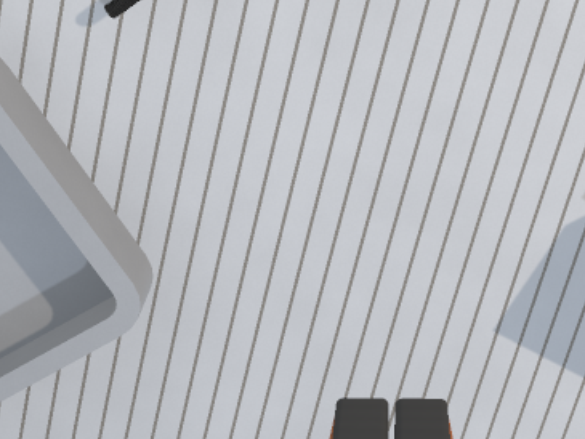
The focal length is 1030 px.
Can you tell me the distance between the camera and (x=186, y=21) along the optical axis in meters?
0.316

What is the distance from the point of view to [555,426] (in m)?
0.365

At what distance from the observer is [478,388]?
0.361m

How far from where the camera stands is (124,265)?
32.9cm

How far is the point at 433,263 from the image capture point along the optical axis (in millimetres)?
343

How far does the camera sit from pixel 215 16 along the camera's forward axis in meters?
0.315

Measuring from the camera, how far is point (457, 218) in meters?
0.336

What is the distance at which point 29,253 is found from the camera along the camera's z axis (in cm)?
34.6

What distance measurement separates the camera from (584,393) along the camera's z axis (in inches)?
14.14
